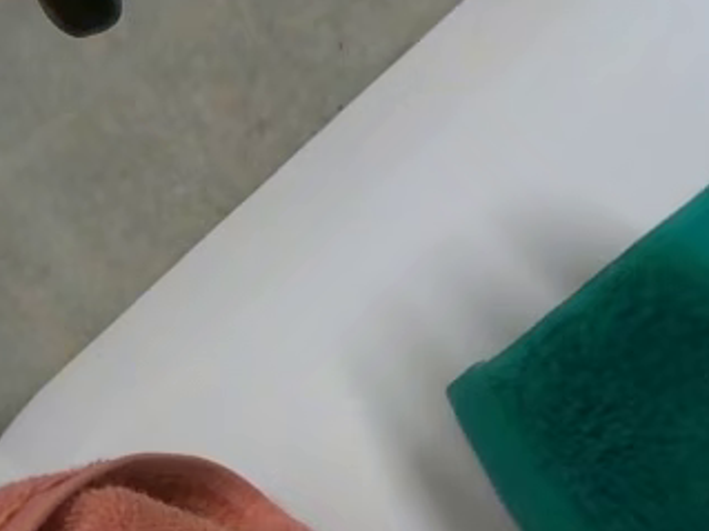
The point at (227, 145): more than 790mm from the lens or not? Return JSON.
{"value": false}
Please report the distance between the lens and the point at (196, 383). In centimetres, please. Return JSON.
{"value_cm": 41.3}
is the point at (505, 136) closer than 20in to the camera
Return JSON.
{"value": true}
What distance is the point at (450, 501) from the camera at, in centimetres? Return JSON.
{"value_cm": 22.9}
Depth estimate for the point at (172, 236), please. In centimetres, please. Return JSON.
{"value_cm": 60.7}
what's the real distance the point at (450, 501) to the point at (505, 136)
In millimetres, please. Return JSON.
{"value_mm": 185}
